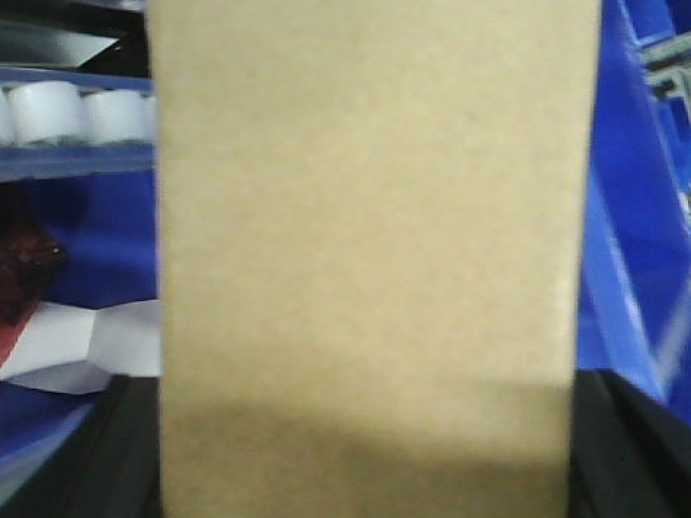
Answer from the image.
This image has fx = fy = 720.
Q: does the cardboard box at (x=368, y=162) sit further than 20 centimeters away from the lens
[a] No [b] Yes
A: [a]
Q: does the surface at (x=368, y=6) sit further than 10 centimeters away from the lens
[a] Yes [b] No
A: [b]
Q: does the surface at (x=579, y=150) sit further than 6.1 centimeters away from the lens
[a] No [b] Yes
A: [b]
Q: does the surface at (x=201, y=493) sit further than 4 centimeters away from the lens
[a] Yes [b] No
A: [a]
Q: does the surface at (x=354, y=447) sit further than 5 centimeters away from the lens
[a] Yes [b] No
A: [a]
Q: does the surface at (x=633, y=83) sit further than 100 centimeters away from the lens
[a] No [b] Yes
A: [a]
